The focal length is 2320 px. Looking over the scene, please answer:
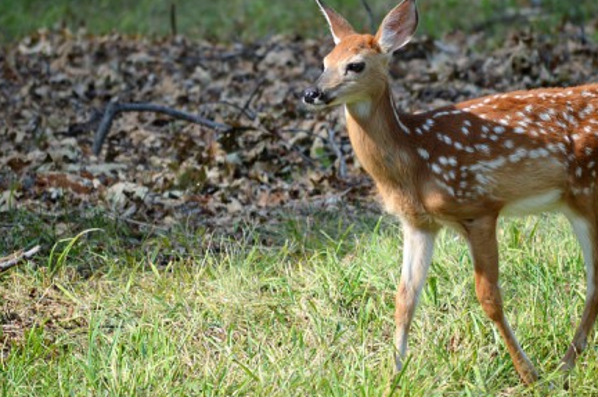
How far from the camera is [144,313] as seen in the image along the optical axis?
11127mm

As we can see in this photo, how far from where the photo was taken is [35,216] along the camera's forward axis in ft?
44.1

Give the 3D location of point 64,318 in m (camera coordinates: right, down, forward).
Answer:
(-1.13, 0.58, 11.14)

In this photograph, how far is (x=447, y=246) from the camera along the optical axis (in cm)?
1231

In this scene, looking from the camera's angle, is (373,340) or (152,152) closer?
(373,340)

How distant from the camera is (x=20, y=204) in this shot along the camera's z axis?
13.9 meters

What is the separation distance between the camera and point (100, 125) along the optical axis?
16.0 m

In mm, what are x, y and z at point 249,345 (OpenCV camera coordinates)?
(-221, 659, 10398)

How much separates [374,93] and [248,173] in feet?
17.6

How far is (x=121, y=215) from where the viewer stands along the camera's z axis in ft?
44.4

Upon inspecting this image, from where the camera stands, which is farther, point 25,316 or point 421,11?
point 421,11

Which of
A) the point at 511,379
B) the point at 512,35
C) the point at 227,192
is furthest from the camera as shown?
the point at 512,35

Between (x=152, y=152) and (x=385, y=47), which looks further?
(x=152, y=152)

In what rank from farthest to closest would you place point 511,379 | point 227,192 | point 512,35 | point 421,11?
1. point 421,11
2. point 512,35
3. point 227,192
4. point 511,379

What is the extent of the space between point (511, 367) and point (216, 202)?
4440mm

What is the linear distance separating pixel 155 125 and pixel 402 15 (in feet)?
22.8

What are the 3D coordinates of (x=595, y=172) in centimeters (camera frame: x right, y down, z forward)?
(131, -12, 1022)

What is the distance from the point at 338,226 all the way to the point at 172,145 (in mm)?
2951

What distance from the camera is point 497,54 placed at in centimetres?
1911

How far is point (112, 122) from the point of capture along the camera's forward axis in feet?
56.5

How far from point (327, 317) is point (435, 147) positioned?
1.22 meters

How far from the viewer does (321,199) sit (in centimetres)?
1427

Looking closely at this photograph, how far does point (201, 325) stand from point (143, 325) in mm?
288
